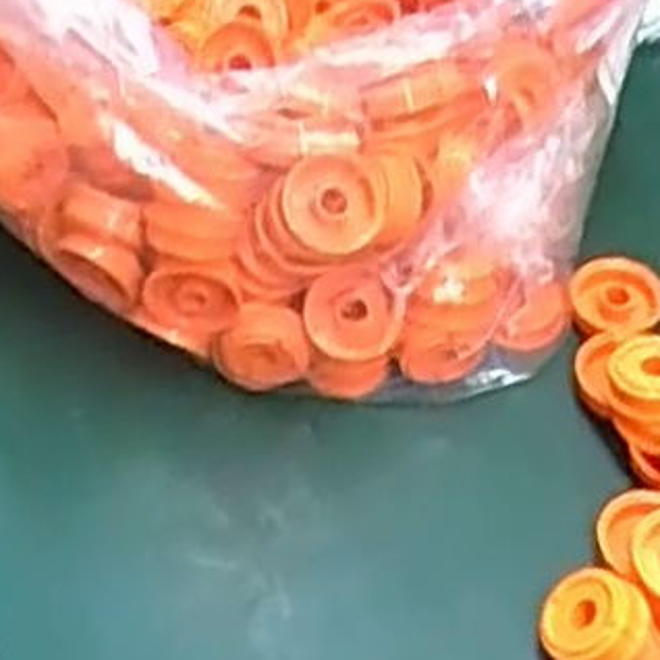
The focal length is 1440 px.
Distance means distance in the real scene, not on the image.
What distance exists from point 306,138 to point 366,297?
0.047 metres

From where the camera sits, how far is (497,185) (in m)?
0.373

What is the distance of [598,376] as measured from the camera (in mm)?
389

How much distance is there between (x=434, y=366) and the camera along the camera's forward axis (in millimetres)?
388

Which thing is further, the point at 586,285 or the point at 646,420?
the point at 586,285

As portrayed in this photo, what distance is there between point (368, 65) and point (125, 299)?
0.290 feet

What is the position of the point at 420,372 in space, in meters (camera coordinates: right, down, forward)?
(0.024, 0.011, 0.390)

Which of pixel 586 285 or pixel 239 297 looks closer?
pixel 239 297

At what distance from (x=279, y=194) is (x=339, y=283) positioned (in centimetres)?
3.0

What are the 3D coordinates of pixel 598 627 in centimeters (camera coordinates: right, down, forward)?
(6.0, 6.7, 33.7)

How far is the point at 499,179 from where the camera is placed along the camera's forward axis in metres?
0.374

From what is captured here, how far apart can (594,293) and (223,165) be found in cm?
11.8

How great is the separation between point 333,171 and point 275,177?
0.015 meters

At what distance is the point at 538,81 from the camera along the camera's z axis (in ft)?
1.266

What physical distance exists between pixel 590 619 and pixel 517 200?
10.7 cm

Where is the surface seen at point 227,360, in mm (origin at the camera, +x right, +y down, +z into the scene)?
(-27, 8, 383)

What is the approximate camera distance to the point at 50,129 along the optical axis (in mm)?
363

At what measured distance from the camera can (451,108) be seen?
0.388 meters

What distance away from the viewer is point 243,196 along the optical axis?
1.175 ft

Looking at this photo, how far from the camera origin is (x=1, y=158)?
37.1cm
